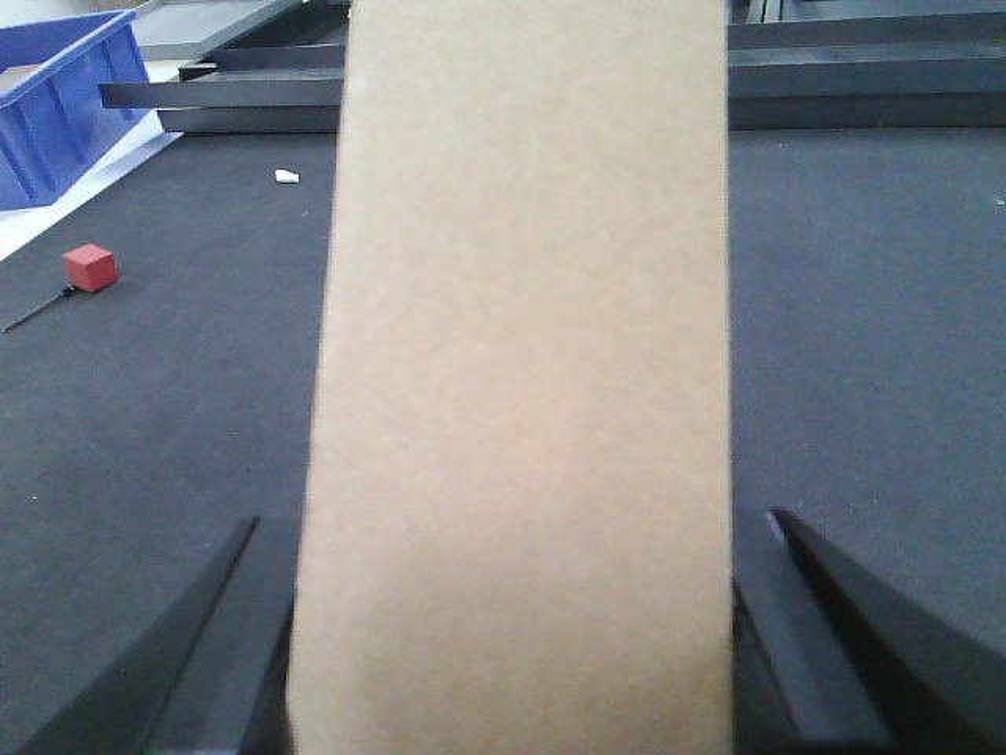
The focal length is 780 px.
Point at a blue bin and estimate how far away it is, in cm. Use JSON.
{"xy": [63, 103], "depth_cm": 117.8}
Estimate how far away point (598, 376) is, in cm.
9.0
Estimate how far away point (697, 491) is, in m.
0.09
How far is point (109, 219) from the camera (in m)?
1.02
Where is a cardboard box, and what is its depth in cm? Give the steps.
Location: (519, 315)
Opposite edges: (318, 377), (728, 377)
Apparent size = 728 - 318 = 410 px
Real size ≈ 4.8 cm
Distance = focal length · real size / apparent size = 780 · 4.8 / 410 = 9.1 cm
